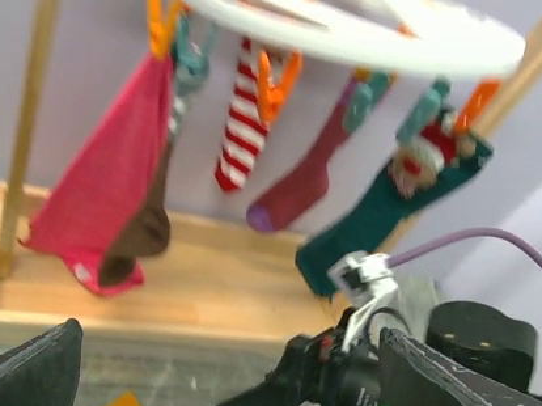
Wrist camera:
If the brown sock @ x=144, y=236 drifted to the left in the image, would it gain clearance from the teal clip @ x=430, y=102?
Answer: yes
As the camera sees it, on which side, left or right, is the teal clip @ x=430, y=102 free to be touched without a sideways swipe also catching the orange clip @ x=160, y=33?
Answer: right
